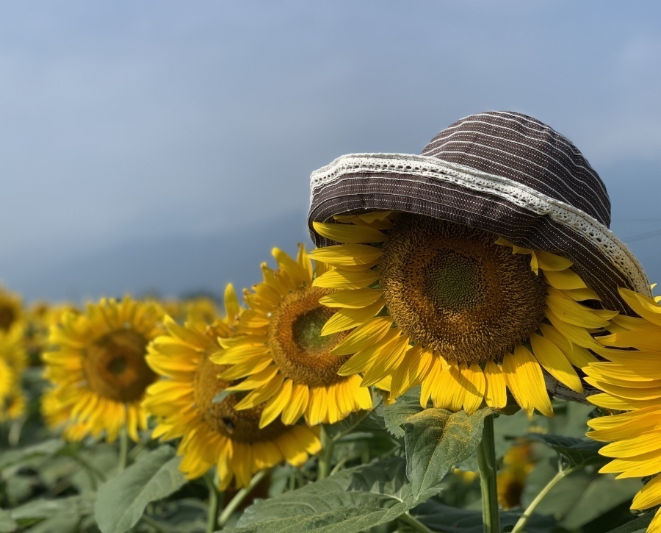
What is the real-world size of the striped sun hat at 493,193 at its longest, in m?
0.303 m.
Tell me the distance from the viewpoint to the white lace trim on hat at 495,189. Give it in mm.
1006 mm.
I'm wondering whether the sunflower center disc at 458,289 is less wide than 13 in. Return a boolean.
True
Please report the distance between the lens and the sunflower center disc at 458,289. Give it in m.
1.110 m.
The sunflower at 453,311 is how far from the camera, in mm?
1113 mm.
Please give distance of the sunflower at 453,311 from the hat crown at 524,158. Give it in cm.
17.1 cm.
